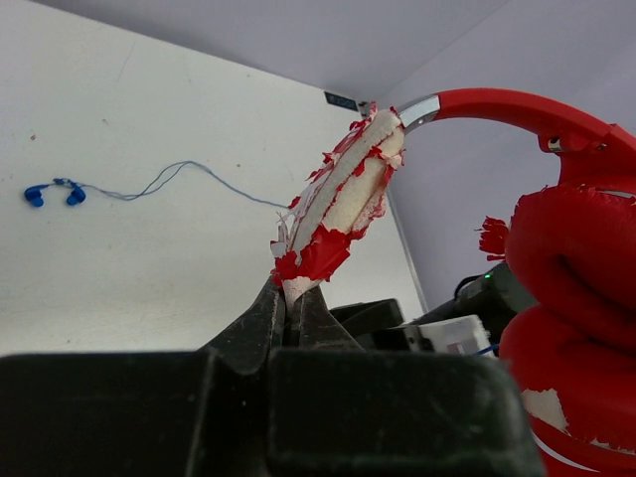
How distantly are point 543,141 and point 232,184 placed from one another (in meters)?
0.537

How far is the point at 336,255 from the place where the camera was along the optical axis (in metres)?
0.126

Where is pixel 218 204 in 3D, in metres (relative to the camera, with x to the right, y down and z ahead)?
(-0.143, -0.059, 0.604)

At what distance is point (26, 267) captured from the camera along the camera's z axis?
16.50 inches

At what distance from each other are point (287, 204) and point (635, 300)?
59.1 cm

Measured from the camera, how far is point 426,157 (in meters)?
0.903

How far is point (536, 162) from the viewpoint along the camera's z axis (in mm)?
742

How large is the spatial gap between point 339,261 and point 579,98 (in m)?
0.773

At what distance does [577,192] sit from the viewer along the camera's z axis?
14.2 cm

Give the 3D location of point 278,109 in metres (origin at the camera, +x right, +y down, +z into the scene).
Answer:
(-0.062, -0.259, 0.761)

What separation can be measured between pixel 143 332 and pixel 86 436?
1.614 ft

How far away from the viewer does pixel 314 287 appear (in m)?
0.127

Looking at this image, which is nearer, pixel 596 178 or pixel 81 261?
pixel 596 178

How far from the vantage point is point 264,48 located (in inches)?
28.24

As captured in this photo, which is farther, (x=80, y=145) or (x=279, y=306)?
(x=80, y=145)

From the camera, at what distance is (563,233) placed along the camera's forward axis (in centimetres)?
14.3

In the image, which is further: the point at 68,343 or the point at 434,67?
the point at 434,67
